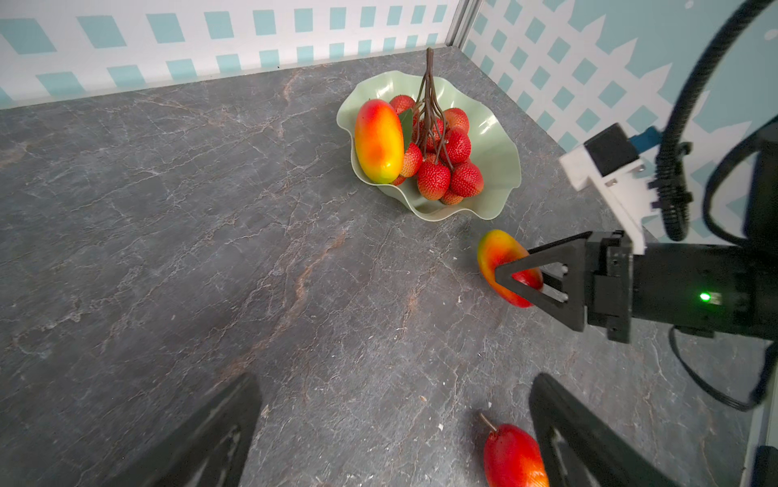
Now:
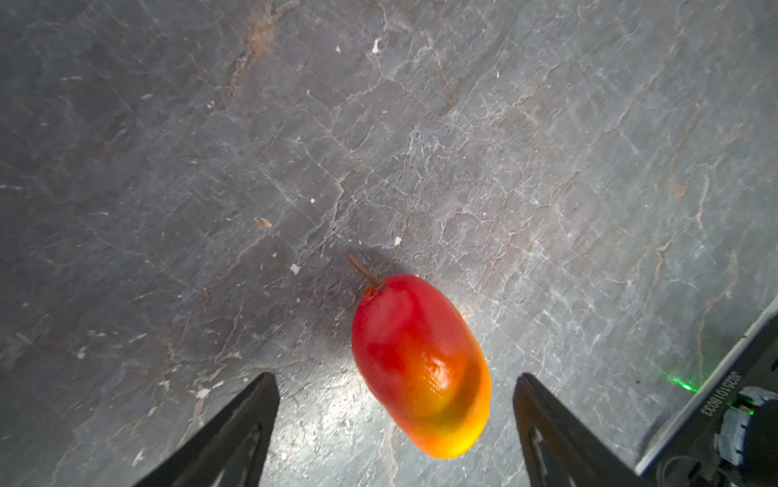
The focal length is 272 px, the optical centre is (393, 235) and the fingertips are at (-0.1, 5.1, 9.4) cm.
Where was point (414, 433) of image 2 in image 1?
out of view
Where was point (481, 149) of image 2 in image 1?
[519, 344]
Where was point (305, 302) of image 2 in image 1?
[449, 449]
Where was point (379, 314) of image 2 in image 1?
[499, 449]
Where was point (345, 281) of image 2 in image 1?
[467, 434]
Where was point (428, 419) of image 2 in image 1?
out of view
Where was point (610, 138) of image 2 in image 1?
[585, 329]
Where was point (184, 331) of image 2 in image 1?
[390, 473]
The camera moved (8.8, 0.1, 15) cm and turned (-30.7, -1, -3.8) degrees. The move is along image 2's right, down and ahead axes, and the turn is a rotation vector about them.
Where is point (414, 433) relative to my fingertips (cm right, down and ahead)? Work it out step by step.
In image 1: out of view, so can't triangulate
Estimated depth ≈ 10.9 cm
Right of the camera ≈ 0.8 cm
Down from the camera ≈ 7.4 cm
Offset = (right, down, depth) − fingertips = (0.8, 7.4, 10.9) − (-0.1, 5.1, 9.4) = (0.9, 2.3, 1.5) cm
Between the fingers? no
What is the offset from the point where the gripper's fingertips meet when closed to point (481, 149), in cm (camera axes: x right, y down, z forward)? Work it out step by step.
In image 1: (519, 344)
Lens distortion: small, but non-square pixels can throw off triangulation
Estimated depth ≈ 15.7 cm
Right of the camera ≈ 5.1 cm
Down from the camera ≈ -4.7 cm
Offset = (right, down, depth) − fingertips = (5.1, -4.7, 15.7) − (-0.1, 5.1, 9.4) = (5.2, -9.8, 6.3) cm
Between the fingers? no
